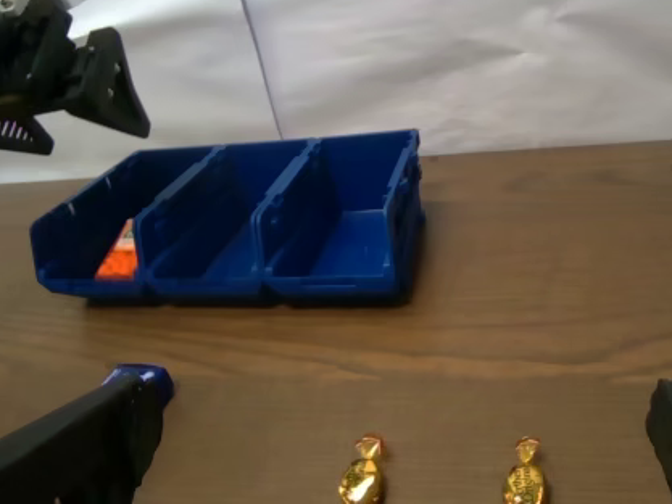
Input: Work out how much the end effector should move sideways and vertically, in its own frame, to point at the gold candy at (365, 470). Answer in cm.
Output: 2.5 cm to the left / 16.4 cm down.
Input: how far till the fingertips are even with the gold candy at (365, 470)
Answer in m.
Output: 0.100 m.
